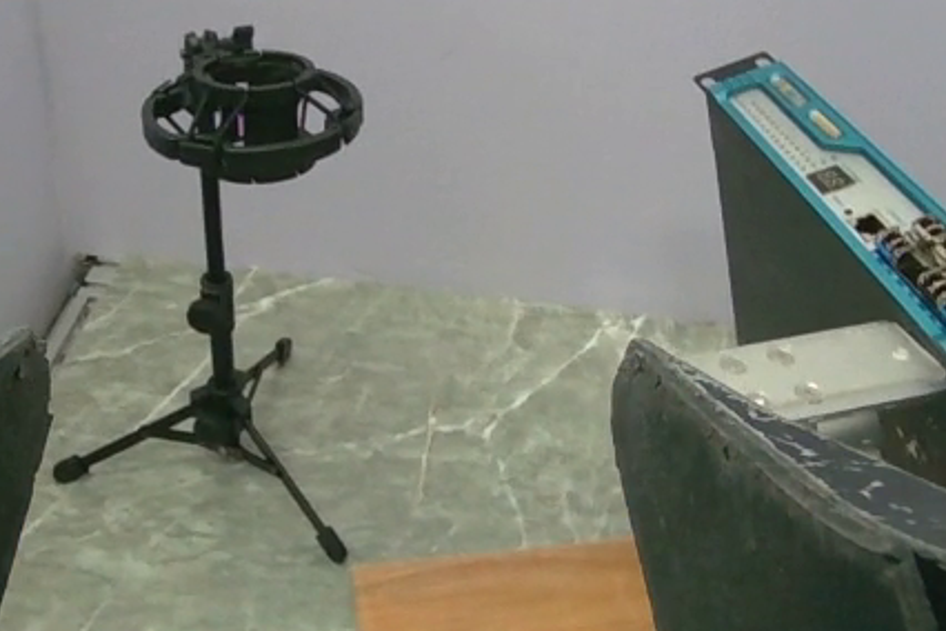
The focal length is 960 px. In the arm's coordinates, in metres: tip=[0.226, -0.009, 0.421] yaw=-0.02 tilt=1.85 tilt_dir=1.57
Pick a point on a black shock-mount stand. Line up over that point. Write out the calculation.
Black shock-mount stand: at (258, 112)
Where the gripper would land: below the image
Offset right in the image ≈ -0.037 m
Offset up in the image ≈ 0.243 m
Image right, in the arm's axes = (cos(yaw), sin(yaw)) = (cos(-0.02), sin(-0.02)) = (1.000, -0.020)
Image up, in the arm's axes = (-sin(yaw), cos(yaw)) = (0.020, 1.000)
Move = offset right × image right + offset up × image up = -0.037 × (1.000, -0.020) + 0.243 × (0.020, 1.000) = (-0.032, 0.244) m
New position = tip + move = (0.226, -0.009) + (-0.032, 0.244) = (0.194, 0.235) m
Distance to move = √((-0.032)² + 0.244²) = 0.246 m
Lined up before the move (within 0.02 m)? 0.246 ≥ 0.02, so no
